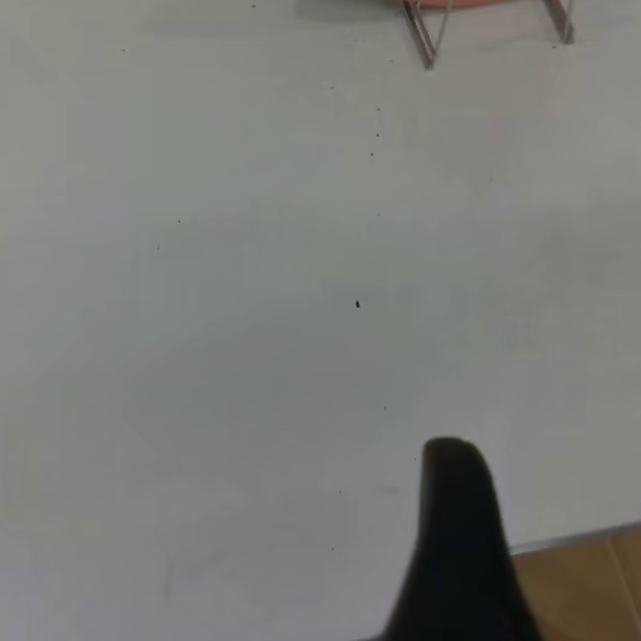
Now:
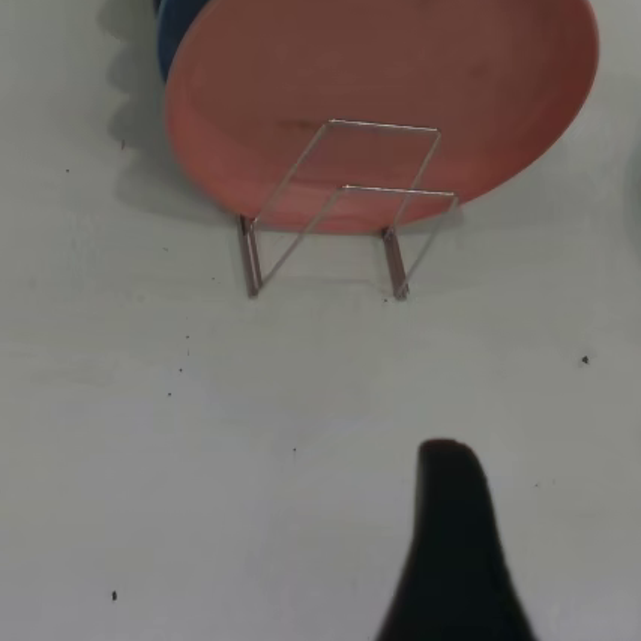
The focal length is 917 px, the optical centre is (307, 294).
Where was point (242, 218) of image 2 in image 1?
[406, 5]
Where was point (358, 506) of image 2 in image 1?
[561, 205]
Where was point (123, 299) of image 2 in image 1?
[322, 89]
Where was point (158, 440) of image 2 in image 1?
[376, 185]
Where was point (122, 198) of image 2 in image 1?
[303, 16]
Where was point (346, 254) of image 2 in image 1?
[506, 18]
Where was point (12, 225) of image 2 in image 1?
[223, 54]
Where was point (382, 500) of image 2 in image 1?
[583, 197]
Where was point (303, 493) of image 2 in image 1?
[510, 203]
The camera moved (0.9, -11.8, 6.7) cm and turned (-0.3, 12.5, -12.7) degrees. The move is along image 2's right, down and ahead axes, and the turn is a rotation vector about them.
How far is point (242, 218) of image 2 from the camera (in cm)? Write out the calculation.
In image 1: (406, 5)
Lens distortion: small
Corrected for the turn = (406, 5) rotated by (0.3, -12.5, 12.7) degrees = (268, 8)
Parallax in y = 8 − 218 = -210 px
Pixels from centre = 8 − 294 = -286 px
Depth = (focal length × move down − pixels from centre × move ahead) ÷ parallax = (917 × (-11.8) − (-286) × 6.7) ÷ (-210) = (-10820.6 − (-1916.2)) ÷ (-210) = -8904.4 ÷ (-210) = 42.4 cm
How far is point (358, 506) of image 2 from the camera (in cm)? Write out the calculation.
In image 1: (561, 205)
Lens distortion: small
Corrected for the turn = (561, 205) rotated by (0.3, -12.5, 12.7) degrees = (370, 238)
Parallax in y = 238 − 506 = -268 px
Pixels from centre = 238 − 294 = -56 px
Depth = (focal length × move down − pixels from centre × move ahead) ÷ parallax = (917 × (-11.8) − (-56) × 6.7) ÷ (-268) = (-10820.6 − (-375.2)) ÷ (-268) = -10445.4 ÷ (-268) = 39.0 cm
